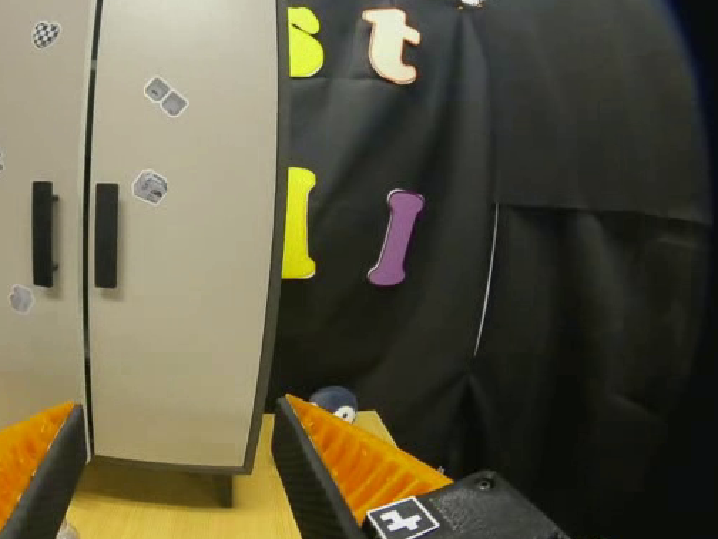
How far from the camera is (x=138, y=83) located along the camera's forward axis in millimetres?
438

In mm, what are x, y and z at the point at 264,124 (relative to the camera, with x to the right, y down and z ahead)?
(-108, -205, 508)

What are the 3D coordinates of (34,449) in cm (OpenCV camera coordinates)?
(-8.6, 6.3, 8.8)

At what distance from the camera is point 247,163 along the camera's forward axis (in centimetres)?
50.8

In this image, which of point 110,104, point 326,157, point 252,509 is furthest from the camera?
point 326,157

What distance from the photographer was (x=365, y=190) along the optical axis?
45.19 inches

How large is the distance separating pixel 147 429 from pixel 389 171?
92.9 centimetres

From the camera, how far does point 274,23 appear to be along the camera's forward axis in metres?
0.484

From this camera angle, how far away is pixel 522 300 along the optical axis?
122.4 cm

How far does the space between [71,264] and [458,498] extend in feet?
1.797

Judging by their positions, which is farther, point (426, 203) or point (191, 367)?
point (426, 203)

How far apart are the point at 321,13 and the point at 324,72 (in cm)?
21.5

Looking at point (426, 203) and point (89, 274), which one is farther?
point (426, 203)

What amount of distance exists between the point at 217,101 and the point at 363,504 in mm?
516

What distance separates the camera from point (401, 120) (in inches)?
45.13

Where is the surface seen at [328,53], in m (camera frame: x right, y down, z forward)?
(-0.021, -0.651, 1.038)

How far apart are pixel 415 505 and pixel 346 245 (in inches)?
42.72

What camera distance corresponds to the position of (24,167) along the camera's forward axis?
42.2 cm

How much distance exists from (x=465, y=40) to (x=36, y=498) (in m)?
1.504

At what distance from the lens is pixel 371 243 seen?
46.71 inches

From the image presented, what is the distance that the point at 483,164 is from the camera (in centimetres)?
125.8

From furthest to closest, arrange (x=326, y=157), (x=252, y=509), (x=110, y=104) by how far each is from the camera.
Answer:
(x=326, y=157)
(x=252, y=509)
(x=110, y=104)
